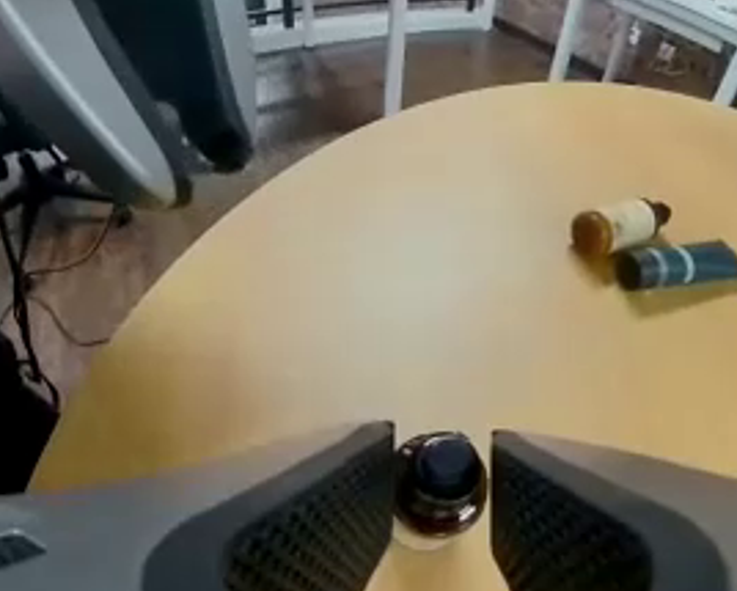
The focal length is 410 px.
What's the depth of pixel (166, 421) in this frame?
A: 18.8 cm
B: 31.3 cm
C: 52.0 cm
A: 18.8 cm

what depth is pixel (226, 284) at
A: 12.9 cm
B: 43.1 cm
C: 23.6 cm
C: 23.6 cm

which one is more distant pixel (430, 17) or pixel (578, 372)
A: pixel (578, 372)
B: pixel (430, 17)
B: pixel (430, 17)

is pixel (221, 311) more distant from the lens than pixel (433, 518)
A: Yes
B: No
A: Yes

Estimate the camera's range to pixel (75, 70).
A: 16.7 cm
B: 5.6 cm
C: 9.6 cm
C: 9.6 cm

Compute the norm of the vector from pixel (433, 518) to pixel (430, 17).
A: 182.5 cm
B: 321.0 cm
B: 321.0 cm

